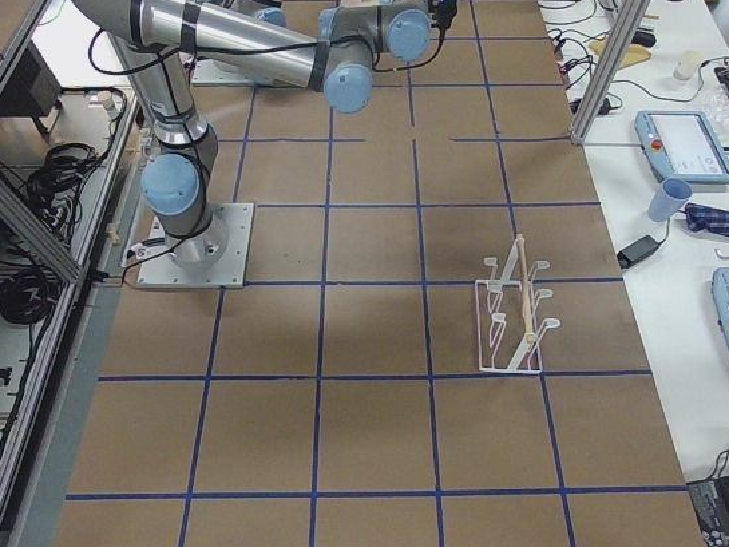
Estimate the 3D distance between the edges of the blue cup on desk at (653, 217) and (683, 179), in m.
0.122
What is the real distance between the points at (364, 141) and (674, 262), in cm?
90.2
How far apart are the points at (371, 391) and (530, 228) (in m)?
0.594
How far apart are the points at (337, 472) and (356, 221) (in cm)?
62.5
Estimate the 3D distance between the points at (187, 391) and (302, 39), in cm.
71.7
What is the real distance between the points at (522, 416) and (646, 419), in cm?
25.2
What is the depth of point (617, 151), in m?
1.501
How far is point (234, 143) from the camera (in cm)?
140.9
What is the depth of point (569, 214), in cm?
127.5
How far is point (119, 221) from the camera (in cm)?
229.6
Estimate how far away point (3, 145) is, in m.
2.335
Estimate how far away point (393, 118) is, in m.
1.463
